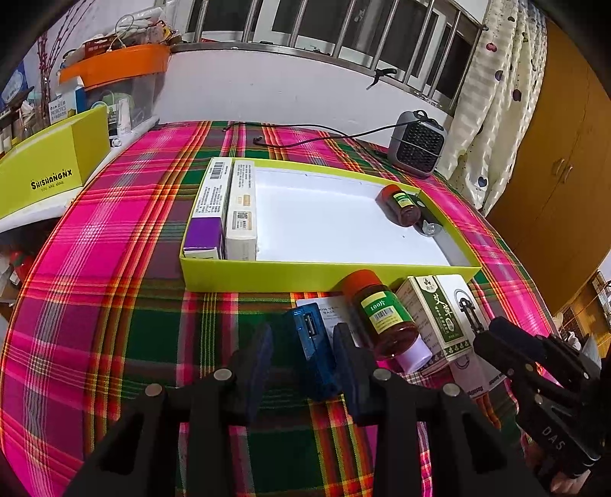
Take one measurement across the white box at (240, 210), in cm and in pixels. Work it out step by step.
True size ≈ 2.2 cm
Opposite edges: (227, 210), (256, 210)
Size in pixels = 256 - 227 = 29 px
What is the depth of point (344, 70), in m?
0.549
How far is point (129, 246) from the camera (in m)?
0.167
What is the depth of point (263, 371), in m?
0.092
